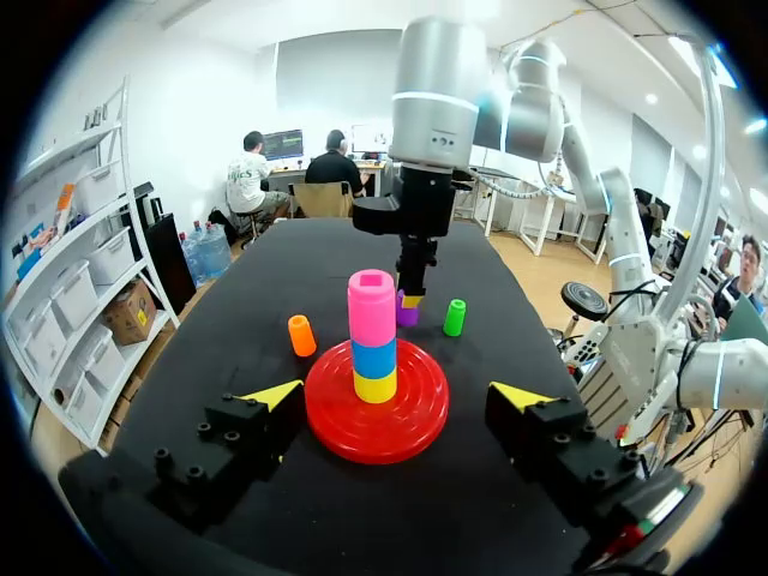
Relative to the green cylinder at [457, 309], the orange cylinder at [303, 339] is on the left in the image.
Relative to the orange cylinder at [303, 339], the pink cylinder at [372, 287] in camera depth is closer.
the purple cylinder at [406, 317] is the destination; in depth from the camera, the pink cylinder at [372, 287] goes farther
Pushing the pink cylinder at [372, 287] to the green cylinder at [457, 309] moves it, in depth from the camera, farther
